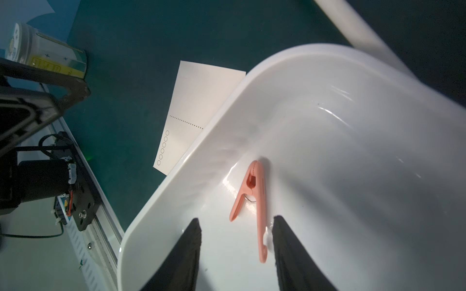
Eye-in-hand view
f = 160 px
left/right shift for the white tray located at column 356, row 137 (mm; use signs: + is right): +94
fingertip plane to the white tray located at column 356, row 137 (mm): 49
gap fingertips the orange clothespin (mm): 56
